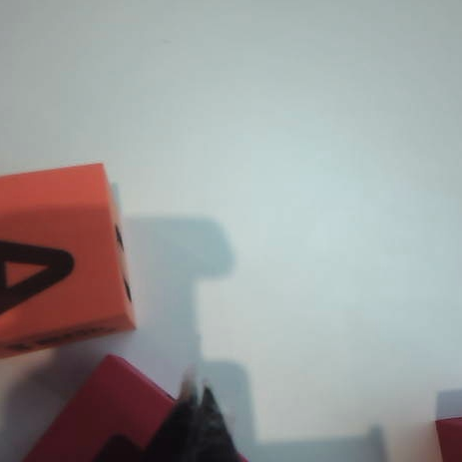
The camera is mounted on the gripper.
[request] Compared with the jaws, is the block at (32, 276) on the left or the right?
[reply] Left, that's it.
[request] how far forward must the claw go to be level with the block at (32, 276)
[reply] It's 4.0cm.
